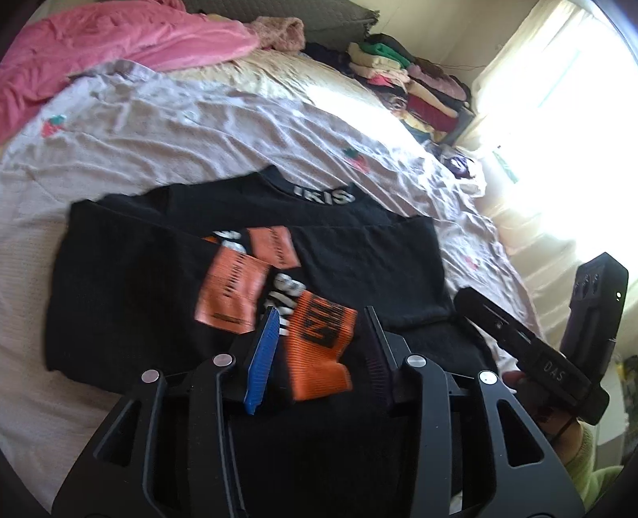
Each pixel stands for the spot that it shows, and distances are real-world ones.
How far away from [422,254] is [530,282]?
1582 millimetres

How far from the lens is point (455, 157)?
1.429 m

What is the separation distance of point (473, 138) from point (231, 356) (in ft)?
6.836

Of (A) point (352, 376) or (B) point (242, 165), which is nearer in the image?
(A) point (352, 376)

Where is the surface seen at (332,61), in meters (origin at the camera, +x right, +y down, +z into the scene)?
(0.097, -1.366, 1.314)

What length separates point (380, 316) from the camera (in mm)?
247

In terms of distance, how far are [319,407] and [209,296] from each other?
11.5cm

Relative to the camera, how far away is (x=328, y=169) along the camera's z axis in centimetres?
38.1

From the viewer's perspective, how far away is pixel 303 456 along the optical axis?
13.4cm

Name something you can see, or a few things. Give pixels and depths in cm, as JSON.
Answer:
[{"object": "white lettered collar", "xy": [325, 196], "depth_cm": 31.3}, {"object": "pale lilac strawberry-print bedsheet", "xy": [166, 131], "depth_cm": 26.0}]

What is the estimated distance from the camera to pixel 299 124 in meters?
0.409

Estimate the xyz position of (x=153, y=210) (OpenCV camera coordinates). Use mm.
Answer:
(-151, -44, 187)

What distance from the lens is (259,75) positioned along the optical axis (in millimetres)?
628

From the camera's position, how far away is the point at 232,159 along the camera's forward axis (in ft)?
0.950

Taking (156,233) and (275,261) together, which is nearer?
(156,233)

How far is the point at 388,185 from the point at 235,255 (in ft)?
1.131

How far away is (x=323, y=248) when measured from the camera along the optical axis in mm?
266

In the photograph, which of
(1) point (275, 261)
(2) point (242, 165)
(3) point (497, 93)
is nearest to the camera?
(1) point (275, 261)
